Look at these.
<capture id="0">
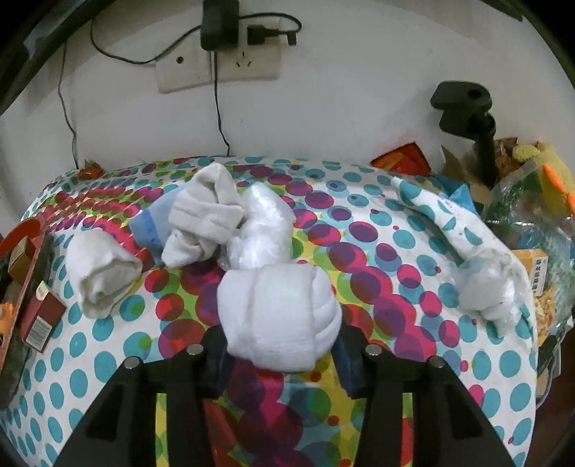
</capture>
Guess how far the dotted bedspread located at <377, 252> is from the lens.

Roughly 0.175 meters

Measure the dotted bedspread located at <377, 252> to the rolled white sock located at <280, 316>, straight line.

Roughly 0.132 meters

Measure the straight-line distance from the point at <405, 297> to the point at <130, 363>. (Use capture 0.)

Roughly 0.171 meters

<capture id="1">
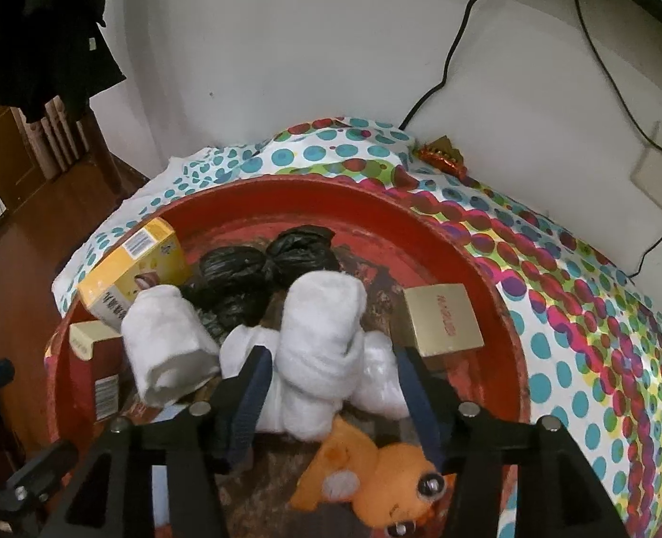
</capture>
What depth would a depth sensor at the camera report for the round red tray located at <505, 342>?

Roughly 0.163 meters

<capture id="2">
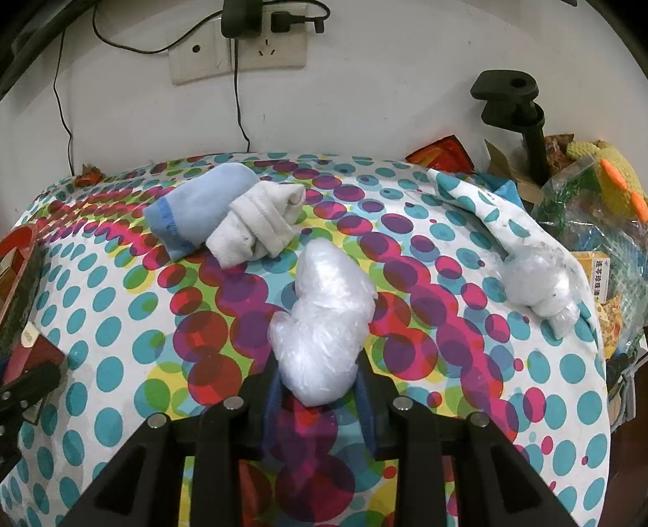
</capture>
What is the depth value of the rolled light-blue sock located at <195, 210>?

Roughly 0.163 meters

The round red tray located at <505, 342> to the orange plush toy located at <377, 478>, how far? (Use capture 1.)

Roughly 0.119 meters

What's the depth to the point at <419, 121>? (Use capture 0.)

Roughly 0.221 meters

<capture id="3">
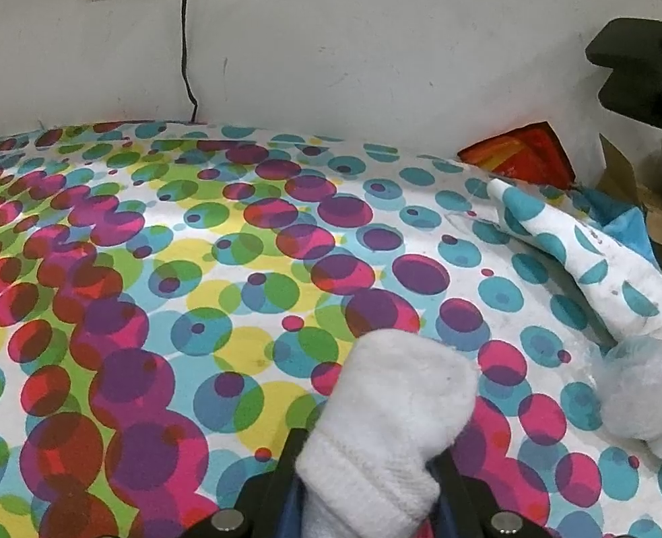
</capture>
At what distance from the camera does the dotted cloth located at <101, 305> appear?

Roughly 0.160 meters

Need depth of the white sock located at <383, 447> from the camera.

Roughly 0.084 meters

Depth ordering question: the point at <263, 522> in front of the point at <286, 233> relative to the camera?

Yes

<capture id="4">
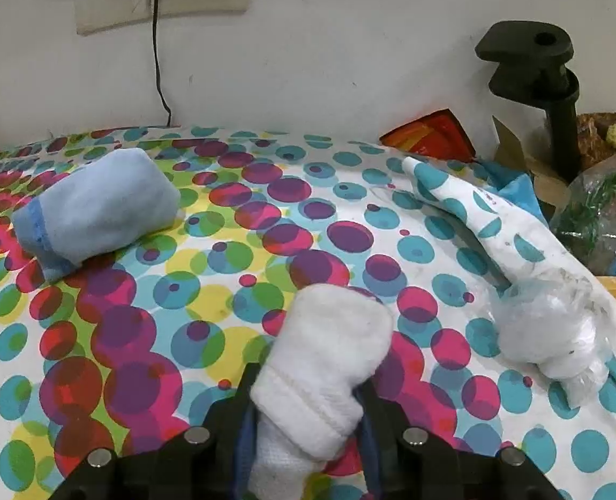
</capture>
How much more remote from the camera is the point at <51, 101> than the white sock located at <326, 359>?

Roughly 0.167 meters

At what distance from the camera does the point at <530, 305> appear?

Roughly 0.127 meters

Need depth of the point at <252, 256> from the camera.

Roughly 0.176 meters

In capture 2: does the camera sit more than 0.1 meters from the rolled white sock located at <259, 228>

Yes

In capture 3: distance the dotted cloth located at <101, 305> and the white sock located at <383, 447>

Roughly 0.138 meters

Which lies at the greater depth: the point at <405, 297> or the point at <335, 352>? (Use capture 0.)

The point at <405, 297>

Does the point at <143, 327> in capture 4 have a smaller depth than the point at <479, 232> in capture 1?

Yes

